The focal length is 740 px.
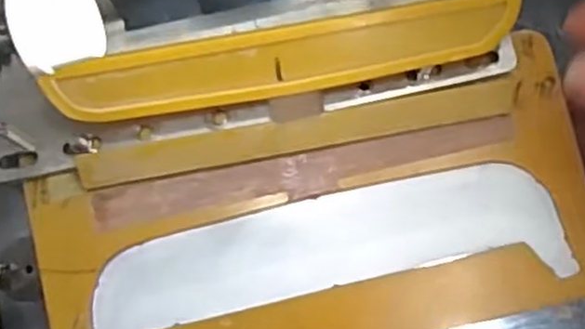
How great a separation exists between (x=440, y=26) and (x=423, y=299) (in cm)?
11.2

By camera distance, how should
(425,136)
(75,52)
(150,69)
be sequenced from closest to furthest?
(75,52) < (150,69) < (425,136)

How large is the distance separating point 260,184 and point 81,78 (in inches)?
3.19

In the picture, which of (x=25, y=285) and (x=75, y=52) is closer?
(x=75, y=52)

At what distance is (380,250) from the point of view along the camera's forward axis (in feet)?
1.009

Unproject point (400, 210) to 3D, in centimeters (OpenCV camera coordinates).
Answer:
(4.5, 1.9, 31.0)

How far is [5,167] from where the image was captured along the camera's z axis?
12.14 inches

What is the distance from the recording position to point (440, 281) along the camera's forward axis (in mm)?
306

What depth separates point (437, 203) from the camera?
1.018 feet

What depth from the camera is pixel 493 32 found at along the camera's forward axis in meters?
0.290

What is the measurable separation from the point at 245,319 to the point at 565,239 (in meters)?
0.136

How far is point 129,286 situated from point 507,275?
0.508 ft

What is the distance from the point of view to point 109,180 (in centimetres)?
30.4

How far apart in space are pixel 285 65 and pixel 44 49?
12.5 centimetres

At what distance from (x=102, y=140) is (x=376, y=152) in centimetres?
11.1

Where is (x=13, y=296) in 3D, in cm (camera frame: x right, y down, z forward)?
(-11.1, 5.3, 30.9)

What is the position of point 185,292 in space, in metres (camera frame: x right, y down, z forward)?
(-0.043, 0.052, 0.306)

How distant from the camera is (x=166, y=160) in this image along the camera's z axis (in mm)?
300

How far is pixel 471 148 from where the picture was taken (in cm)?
31.3

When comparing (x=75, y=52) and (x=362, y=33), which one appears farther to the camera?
(x=362, y=33)

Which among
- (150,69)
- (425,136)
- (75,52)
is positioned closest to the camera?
(75,52)

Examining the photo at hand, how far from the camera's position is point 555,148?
308 millimetres
